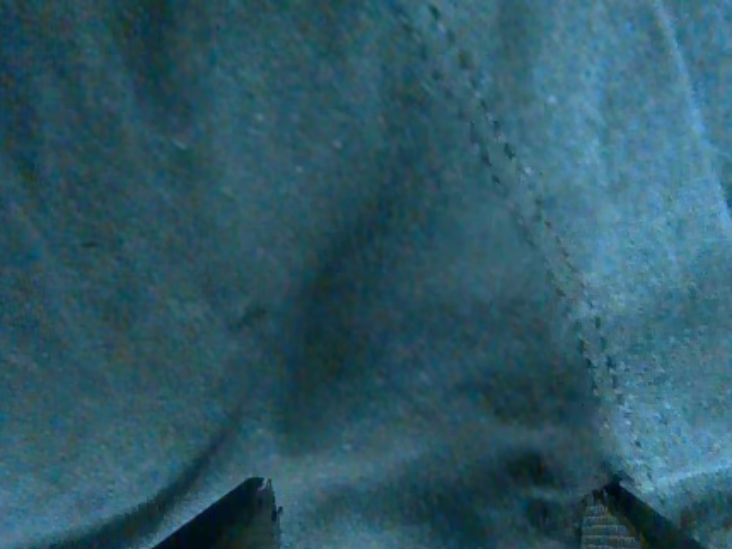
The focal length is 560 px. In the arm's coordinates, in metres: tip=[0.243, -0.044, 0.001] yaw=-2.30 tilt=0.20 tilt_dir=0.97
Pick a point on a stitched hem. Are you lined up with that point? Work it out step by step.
Stitched hem: pixel (574, 324)
Where the gripper would land: (436, 481)
Gap right in the picture: about 0.020 m
Gap up in the picture: about 0.036 m
Picture right, in the arm's axes = (cos(yaw), sin(yaw)) = (cos(-2.30), sin(-2.30)) = (-0.666, -0.746)
Picture up, in the arm's axes = (-sin(yaw), cos(yaw)) = (0.746, -0.666)
Move = gap right * picture right + gap up * picture up = 0.020 * (-0.666, -0.746) + 0.036 * (0.746, -0.666) = (0.014, -0.039) m
New position = tip + move = (0.243, -0.044) + (0.014, -0.039) = (0.257, -0.083) m
Length of the move = sqrt(0.014^2 + (-0.039)^2) = 0.041 m
Lined up (within 0.02 m)? 0.041 >= 0.02, so no
